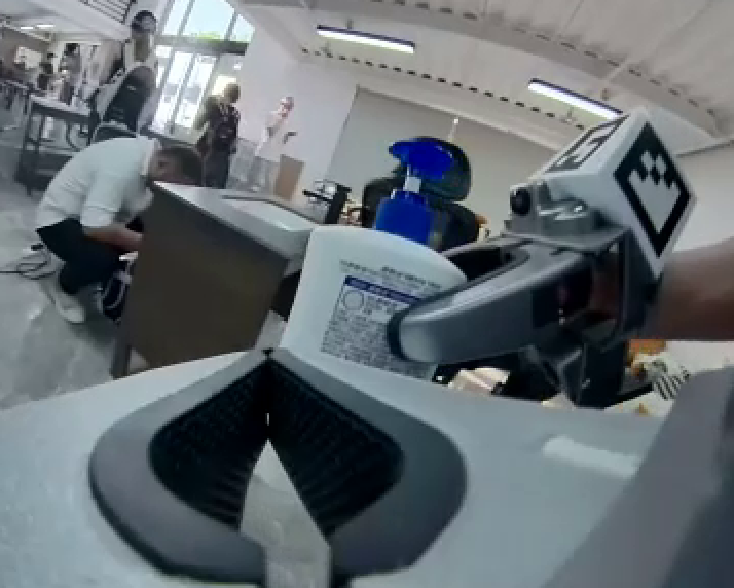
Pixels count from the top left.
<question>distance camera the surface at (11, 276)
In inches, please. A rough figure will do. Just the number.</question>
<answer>34</answer>
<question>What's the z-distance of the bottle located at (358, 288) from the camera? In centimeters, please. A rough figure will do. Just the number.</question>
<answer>15</answer>
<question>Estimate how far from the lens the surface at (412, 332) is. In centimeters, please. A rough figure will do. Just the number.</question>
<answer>14</answer>
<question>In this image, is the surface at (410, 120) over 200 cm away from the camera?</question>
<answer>yes</answer>
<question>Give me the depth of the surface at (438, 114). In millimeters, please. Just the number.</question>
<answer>4463</answer>
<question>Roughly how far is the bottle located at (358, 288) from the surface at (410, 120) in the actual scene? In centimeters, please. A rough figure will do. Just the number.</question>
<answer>519</answer>
